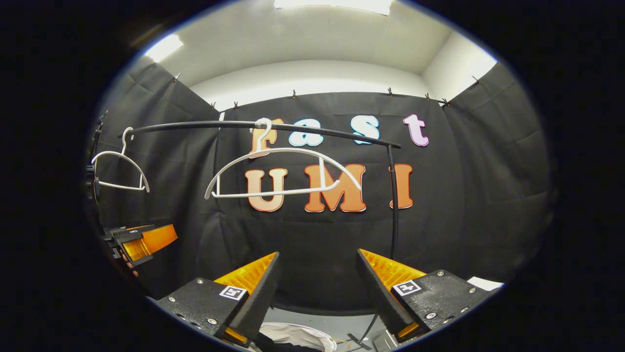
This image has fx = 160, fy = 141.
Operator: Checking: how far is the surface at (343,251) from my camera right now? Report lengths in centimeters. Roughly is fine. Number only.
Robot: 86
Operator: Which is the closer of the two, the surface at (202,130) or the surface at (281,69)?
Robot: surface at (202,130)
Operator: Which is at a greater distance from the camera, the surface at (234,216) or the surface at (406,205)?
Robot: surface at (234,216)
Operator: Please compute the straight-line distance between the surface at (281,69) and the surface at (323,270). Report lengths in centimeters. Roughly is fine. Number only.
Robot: 229
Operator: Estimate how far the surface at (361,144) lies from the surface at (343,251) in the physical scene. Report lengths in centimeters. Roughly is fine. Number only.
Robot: 76
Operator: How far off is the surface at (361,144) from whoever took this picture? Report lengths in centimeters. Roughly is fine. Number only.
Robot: 93
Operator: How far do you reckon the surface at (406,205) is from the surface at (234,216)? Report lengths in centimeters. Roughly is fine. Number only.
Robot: 120
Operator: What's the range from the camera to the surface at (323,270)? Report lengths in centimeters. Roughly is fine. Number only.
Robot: 84
